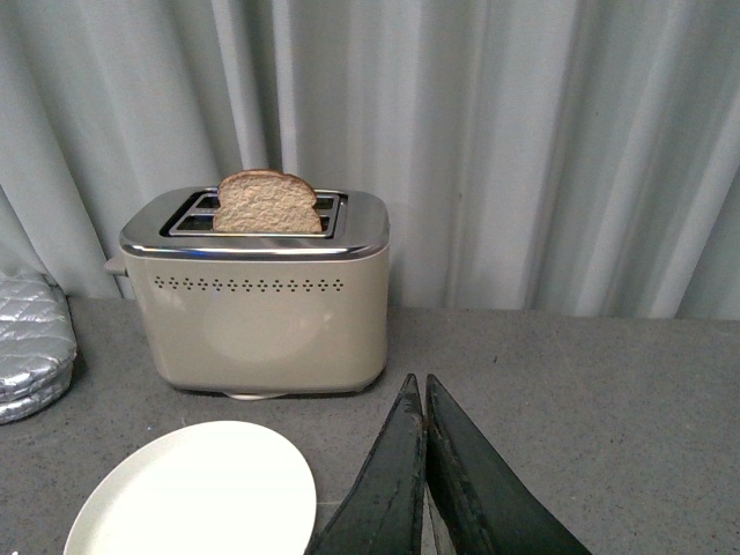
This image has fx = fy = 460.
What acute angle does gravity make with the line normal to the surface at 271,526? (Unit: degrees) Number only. 2
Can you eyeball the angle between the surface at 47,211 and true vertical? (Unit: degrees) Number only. 2
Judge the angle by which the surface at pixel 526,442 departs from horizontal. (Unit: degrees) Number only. 0
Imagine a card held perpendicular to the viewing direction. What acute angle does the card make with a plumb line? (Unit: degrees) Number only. 29
